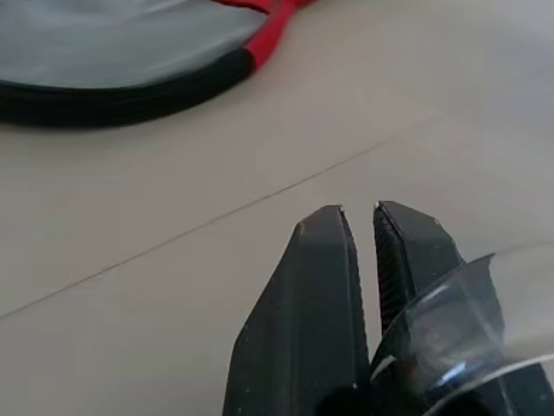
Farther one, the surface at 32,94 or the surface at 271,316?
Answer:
surface at 32,94
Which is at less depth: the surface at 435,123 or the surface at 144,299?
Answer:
surface at 144,299
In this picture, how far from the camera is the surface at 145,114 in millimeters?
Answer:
257
